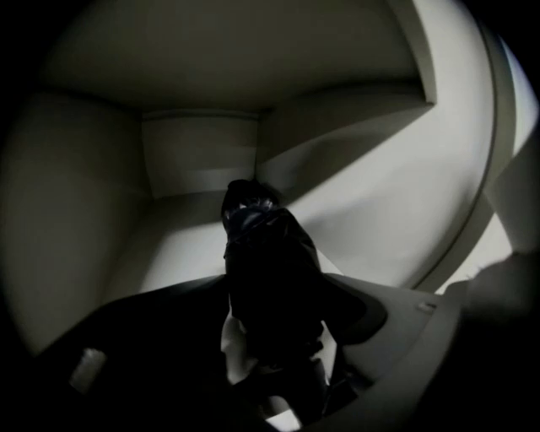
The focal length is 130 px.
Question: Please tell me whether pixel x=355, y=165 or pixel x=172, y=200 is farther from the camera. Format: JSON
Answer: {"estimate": "pixel x=172, y=200"}

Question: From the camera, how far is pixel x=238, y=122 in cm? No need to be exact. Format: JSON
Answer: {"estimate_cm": 27}

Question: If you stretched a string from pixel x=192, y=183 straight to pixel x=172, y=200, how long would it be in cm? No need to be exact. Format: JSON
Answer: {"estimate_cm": 7}

